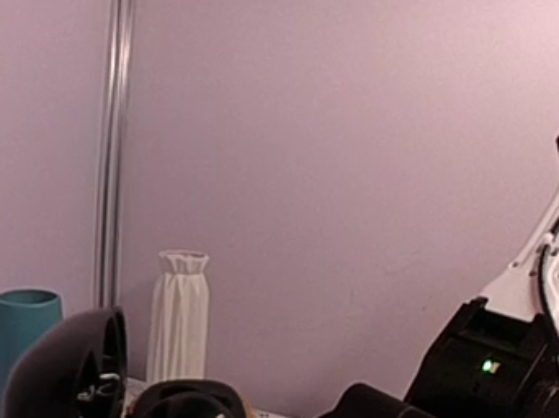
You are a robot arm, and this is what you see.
camera range to pixel x=270, y=87 = 854 millimeters
which nearer pixel x=105, y=75 or pixel x=451, y=175 = pixel x=451, y=175
camera-to-pixel x=62, y=289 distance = 849 millimeters
